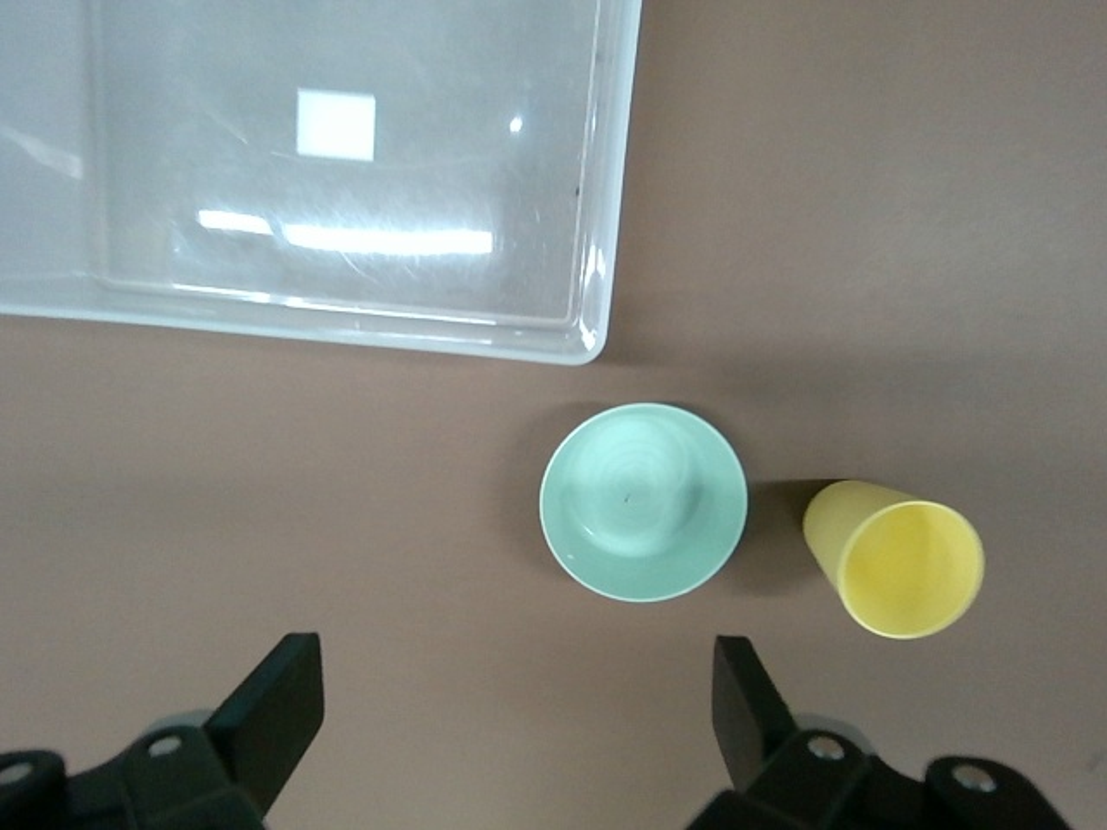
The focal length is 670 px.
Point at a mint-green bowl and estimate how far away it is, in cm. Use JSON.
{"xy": [644, 500], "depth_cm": 43.2}
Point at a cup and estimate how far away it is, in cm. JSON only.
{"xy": [902, 557], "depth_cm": 41.0}
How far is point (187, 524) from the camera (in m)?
0.435
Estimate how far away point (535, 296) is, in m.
0.409
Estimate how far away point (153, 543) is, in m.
0.437
